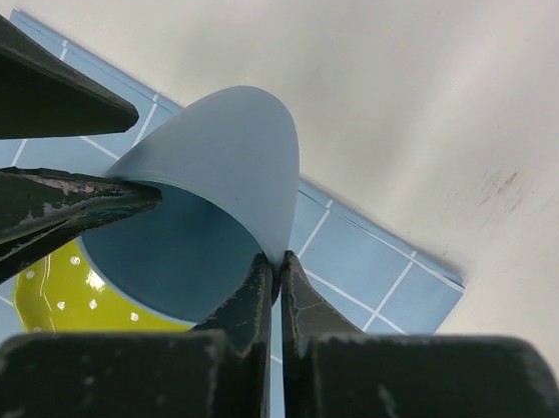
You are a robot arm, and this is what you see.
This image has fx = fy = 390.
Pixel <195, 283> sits 18 centimeters from the camera.
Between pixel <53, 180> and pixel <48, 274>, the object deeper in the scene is pixel <48, 274>.
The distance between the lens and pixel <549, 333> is 33 centimeters.
